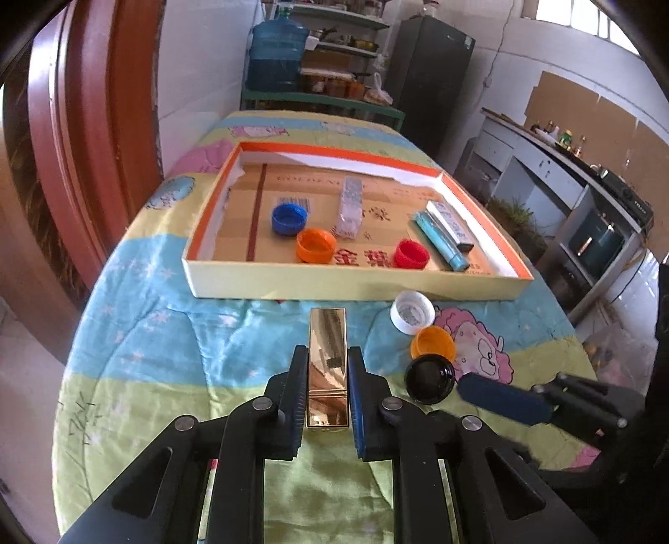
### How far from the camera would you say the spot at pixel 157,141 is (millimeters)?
226 mm

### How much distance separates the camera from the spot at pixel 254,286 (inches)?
6.1 in

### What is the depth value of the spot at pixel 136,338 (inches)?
5.0 in

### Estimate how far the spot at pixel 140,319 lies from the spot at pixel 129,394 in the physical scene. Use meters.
0.052 m

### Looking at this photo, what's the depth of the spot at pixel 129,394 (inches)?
4.0 in

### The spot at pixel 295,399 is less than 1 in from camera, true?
no

